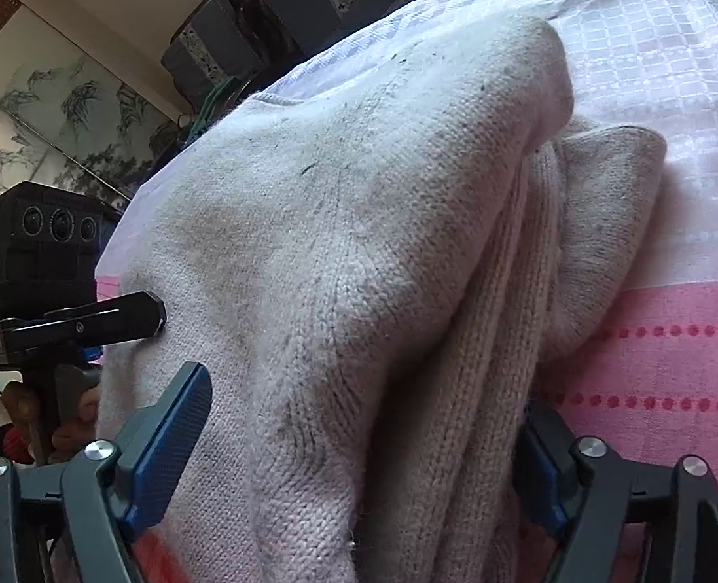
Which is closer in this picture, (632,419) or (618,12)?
(632,419)

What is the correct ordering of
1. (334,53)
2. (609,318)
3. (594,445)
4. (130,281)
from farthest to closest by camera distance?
(334,53) > (130,281) > (609,318) > (594,445)

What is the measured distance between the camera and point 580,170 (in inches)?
4.67

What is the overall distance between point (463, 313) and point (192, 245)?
0.385ft

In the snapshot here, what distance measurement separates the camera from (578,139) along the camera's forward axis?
4.82 inches

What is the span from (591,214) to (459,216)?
0.06 meters

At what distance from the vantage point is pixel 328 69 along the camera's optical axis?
1.139ft

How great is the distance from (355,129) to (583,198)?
78 mm

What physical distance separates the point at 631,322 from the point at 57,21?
2.50 m

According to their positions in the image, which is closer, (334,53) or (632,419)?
(632,419)

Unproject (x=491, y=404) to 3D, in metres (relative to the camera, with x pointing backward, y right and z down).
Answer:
(-0.088, 0.031, 0.027)

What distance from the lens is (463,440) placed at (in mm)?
84

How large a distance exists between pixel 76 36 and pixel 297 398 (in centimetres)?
240.3

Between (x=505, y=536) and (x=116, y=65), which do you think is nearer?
(x=505, y=536)

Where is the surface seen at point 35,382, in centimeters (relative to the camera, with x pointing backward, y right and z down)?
(-15.7, -16.7, 5.2)

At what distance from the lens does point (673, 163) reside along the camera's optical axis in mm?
107

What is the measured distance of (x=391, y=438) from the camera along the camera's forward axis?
0.301 feet

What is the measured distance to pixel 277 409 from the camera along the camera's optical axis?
0.289 feet

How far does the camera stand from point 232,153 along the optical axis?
0.18 m

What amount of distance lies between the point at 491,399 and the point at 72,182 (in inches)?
89.77

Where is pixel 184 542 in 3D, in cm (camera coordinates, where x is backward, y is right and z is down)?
(-10.4, -5.5, 8.3)

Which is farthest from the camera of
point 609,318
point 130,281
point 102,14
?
point 102,14

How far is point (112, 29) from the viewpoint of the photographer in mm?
1536
